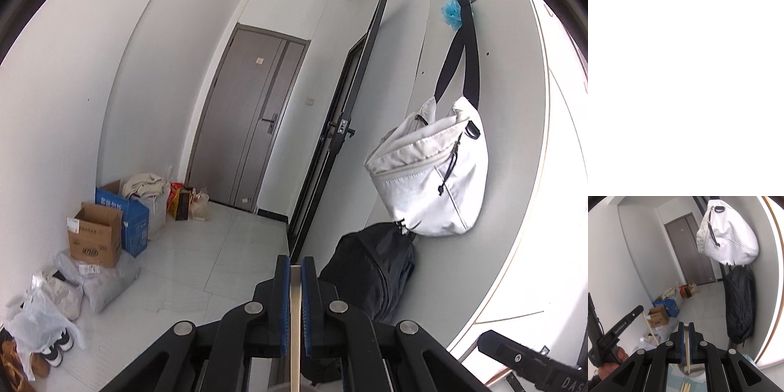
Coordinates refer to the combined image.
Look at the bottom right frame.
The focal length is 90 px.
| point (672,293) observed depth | 61 inches |
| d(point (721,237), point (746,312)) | 13 inches |
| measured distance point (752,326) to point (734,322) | 5 inches |
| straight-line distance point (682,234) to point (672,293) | 66 inches |
